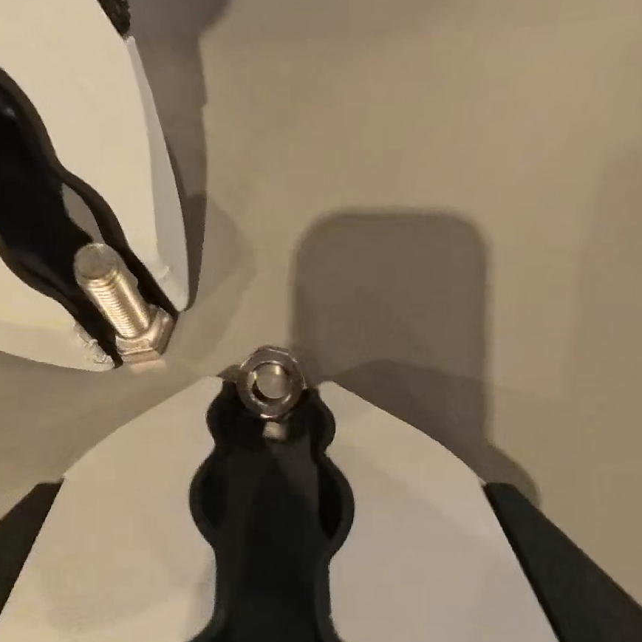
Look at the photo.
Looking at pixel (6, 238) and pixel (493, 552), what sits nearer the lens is pixel (493, 552).
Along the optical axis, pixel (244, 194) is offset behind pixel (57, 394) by two centimetres.
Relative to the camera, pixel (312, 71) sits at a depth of eighteen centimetres.
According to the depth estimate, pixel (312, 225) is sixteen centimetres from the camera.
